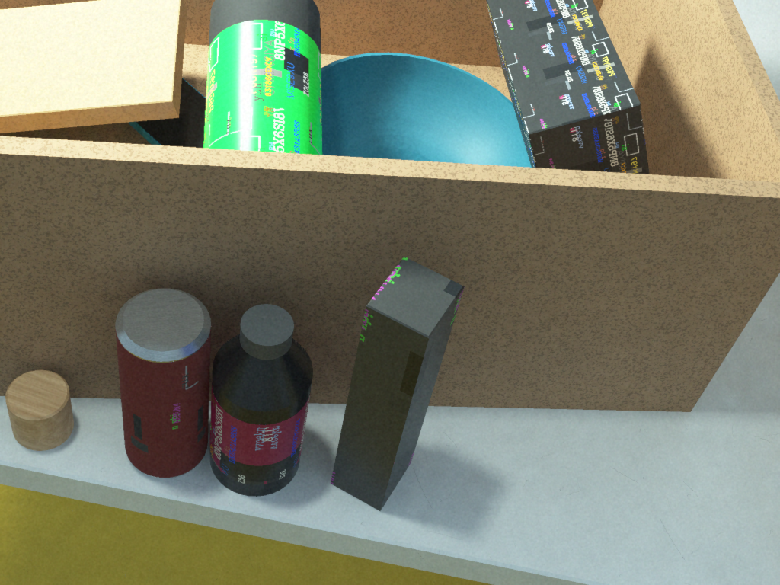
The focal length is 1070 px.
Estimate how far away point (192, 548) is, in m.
1.639
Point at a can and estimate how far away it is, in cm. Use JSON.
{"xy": [164, 380], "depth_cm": 60.2}
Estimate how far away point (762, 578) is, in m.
0.704
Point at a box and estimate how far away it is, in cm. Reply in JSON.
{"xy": [394, 379], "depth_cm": 59.3}
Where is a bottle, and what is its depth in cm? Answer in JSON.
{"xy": [259, 404], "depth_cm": 61.3}
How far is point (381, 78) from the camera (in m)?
0.828
